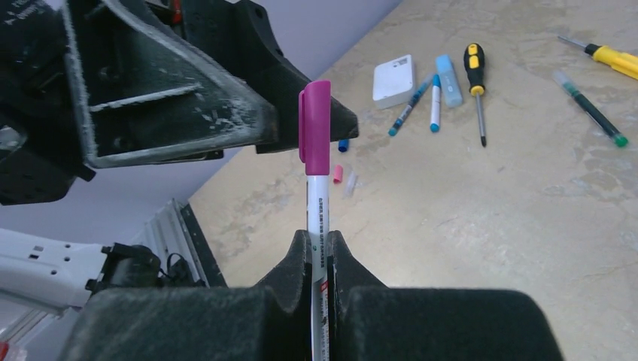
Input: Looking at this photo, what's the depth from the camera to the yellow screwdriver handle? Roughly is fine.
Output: 38 cm.
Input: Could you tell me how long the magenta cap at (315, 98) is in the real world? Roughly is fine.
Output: 4 cm.
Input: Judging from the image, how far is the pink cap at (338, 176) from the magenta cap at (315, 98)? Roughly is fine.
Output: 38 cm.
